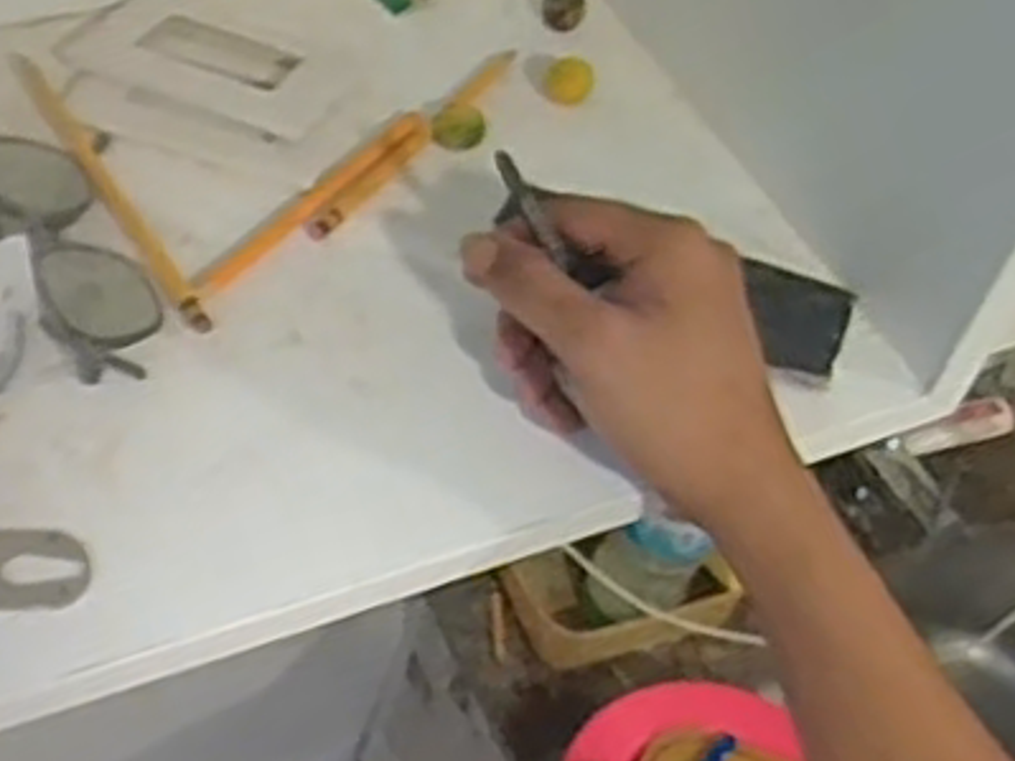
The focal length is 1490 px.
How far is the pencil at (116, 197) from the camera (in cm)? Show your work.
Edges: (19, 54), (206, 332)
Physical size across the line of sight: about 13.6 cm
Size in the image = sqrt((206 - 19)^2 + (332 - 54)^2) = 335 px
Distance from the camera = focal length * physical size / size in the image = 1490 * 13.6 / 335 = 60.5 cm
